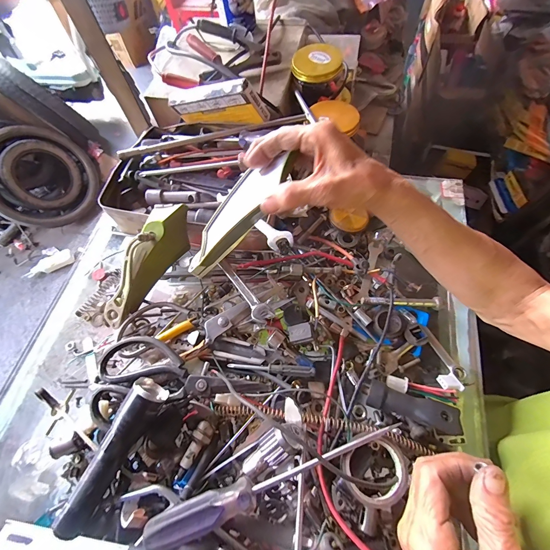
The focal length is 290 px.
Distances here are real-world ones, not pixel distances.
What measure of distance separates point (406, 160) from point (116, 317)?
5.029ft

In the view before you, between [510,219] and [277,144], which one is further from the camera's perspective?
[510,219]

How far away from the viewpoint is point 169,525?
0.234 meters

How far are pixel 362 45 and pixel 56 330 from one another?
94.7 centimetres

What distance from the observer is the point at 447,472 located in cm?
20.4

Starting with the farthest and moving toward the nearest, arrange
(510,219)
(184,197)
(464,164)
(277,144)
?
(464,164)
(510,219)
(184,197)
(277,144)

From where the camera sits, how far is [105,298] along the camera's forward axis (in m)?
0.381

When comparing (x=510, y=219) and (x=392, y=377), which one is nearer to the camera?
(x=392, y=377)

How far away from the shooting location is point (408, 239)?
30.5cm

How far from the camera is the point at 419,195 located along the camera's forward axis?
26.9 centimetres

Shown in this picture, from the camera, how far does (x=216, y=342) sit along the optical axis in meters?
0.342

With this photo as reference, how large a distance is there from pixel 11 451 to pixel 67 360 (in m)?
0.102

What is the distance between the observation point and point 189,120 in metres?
0.473

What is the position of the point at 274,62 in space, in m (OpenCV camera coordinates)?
(-0.001, -0.349, 0.477)

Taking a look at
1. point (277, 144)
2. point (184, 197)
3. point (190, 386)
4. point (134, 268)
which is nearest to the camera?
point (277, 144)

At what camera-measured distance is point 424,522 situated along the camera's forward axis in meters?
0.187

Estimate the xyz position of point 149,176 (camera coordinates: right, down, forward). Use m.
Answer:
(-0.181, -0.142, 0.417)

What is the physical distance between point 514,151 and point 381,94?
0.847 m

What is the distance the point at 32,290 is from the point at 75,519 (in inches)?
66.29

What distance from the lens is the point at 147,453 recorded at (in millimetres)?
293

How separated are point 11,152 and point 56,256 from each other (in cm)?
59.8

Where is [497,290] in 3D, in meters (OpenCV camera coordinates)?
(0.234, 0.017, 0.305)

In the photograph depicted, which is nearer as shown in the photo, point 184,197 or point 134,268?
point 134,268
